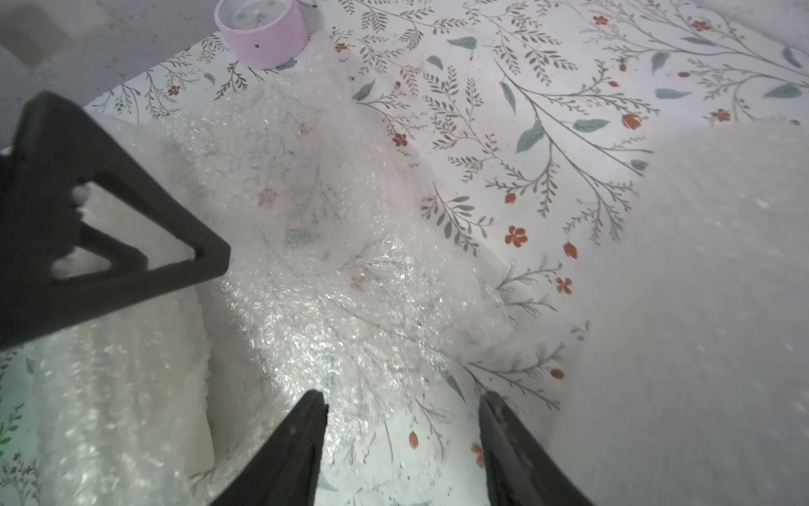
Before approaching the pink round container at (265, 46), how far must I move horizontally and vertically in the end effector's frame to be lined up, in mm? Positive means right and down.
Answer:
[-140, -130]
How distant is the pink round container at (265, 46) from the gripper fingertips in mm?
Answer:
336
